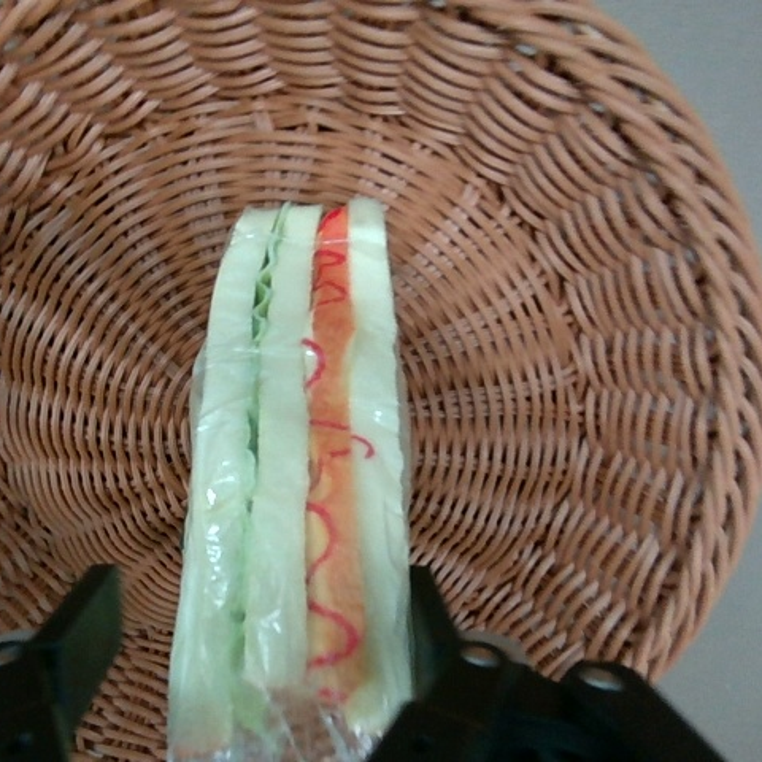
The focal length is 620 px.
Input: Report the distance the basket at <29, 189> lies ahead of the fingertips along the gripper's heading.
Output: In the pointing direction, the distance still to close between the jaws and the basket at <29, 189> is 0.060 m.
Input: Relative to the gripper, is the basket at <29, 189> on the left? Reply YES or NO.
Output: YES.
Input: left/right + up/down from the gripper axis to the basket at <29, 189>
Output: To center the basket at <29, 189> on the tool axis, the gripper moves 0.081 m left and 0.110 m up.
